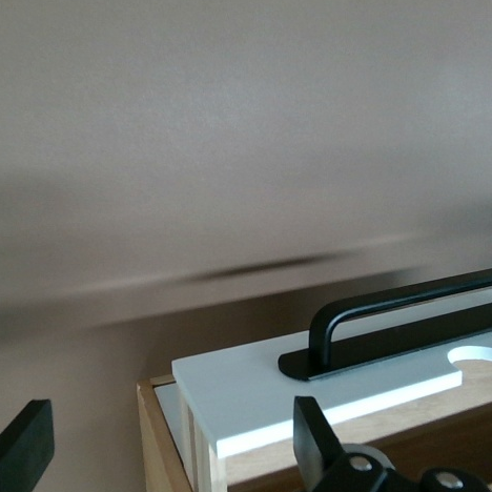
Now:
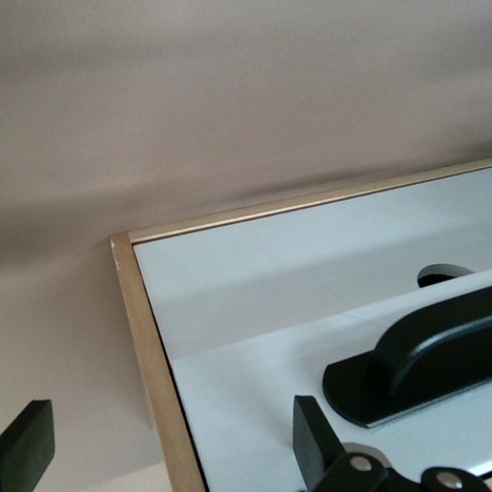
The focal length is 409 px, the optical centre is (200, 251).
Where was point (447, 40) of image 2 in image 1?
[348, 278]
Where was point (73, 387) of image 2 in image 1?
out of view
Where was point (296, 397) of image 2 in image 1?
on the gripper
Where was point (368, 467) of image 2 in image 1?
on the gripper
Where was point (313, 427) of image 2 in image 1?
on the gripper
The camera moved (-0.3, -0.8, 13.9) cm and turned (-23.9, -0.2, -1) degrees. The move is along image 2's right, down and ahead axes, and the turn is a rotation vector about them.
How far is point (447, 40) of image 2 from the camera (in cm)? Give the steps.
In image 1: (348, 278)
Lens distortion: small
With the camera's turn undone = (348, 278) rotated by (23.9, 0.2, 1) degrees = (360, 104)
Shift in x = 360 - 447 = -87 px
Pixels from centre = 360 - 200 = 160 px
Depth = (focal length * move right - pixels from centre * move ahead) / shift = (409 * (-0.3) - 160 * 13.9) / (-87) = (-122.7 - 2224) / (-87) = -2346.7 / (-87) = 27.0 cm
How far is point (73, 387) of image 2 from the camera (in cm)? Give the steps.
In image 1: out of view, so can't triangulate
Depth by eye ≈ 34.0 cm
